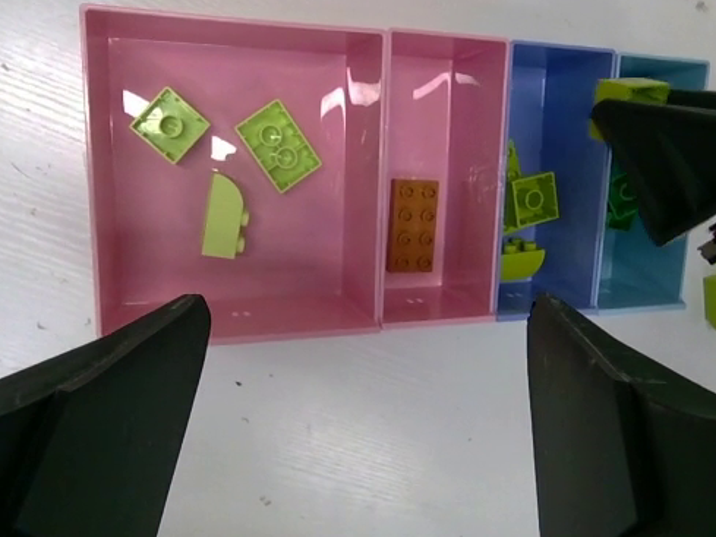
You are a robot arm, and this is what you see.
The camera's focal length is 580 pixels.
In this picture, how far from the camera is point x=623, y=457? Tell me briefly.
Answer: Its depth is about 0.082 m.
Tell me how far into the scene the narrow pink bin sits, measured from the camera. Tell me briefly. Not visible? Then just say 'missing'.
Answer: Its depth is about 0.386 m.
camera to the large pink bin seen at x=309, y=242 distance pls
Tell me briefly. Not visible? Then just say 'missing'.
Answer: Roughly 0.379 m.
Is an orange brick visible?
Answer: yes
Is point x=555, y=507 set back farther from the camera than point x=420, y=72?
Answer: no
